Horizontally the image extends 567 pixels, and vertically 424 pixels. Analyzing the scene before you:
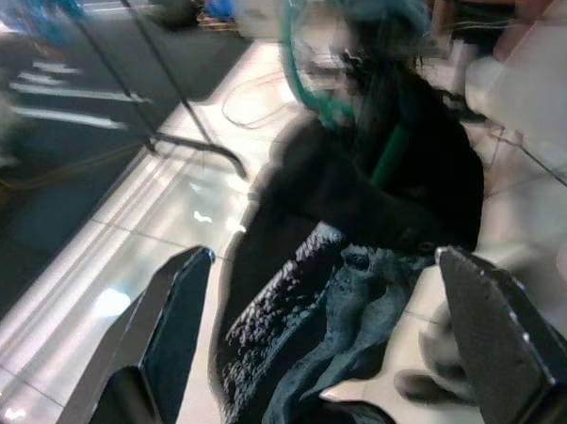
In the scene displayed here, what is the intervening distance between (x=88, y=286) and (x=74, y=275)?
0.236 feet

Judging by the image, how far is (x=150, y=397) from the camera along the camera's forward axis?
7.2cm

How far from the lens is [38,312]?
44.14 inches

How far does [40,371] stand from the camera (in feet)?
3.300

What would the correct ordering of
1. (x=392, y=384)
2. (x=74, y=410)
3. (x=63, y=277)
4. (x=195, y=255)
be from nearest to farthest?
(x=74, y=410), (x=195, y=255), (x=392, y=384), (x=63, y=277)

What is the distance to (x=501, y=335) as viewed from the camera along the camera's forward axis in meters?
0.080

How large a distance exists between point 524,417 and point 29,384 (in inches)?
48.61

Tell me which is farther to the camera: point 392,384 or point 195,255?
point 392,384

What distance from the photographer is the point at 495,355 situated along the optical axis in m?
0.082

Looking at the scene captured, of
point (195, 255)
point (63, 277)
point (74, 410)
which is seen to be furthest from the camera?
point (63, 277)

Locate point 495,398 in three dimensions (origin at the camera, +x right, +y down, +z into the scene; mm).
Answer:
(45, 40, 80)

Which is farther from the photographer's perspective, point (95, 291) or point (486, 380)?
point (95, 291)

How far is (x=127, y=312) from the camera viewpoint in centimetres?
8.2

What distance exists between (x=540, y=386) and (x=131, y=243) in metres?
1.279

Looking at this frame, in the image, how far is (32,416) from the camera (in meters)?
0.939

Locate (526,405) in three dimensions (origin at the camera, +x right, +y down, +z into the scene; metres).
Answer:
(0.046, 0.037, 0.070)

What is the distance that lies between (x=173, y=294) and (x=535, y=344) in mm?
73

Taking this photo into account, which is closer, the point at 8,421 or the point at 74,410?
the point at 74,410

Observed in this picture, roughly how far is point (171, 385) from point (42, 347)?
1214 mm

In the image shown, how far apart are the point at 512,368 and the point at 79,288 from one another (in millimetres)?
1283

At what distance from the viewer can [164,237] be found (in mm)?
1208

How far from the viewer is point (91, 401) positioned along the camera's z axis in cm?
6.2

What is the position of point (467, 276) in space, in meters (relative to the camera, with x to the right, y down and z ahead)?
(0.046, 0.016, 0.095)
